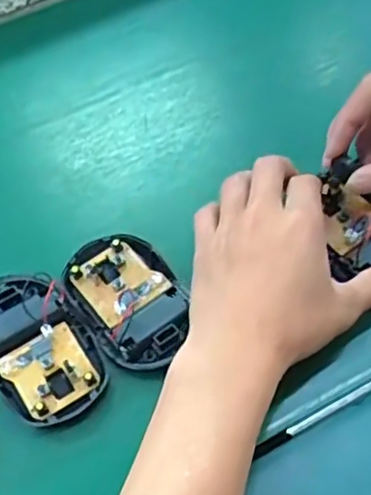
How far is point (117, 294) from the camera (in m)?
0.373
